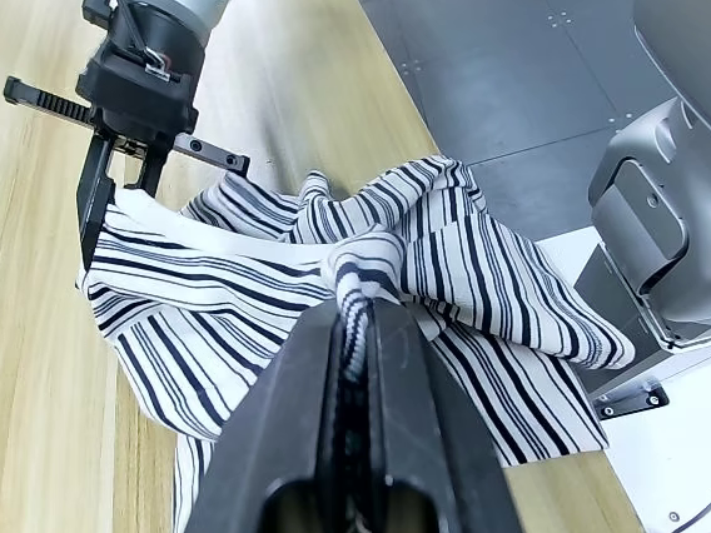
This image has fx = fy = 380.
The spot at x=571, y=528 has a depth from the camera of 14.5 centimeters.
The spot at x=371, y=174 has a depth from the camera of 26.4 centimeters.
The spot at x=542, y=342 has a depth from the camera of 16.9 centimeters.
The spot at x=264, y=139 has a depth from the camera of 31.2 centimeters.
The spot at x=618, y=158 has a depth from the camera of 23.2 centimeters.
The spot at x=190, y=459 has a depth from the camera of 19.4 centimeters.
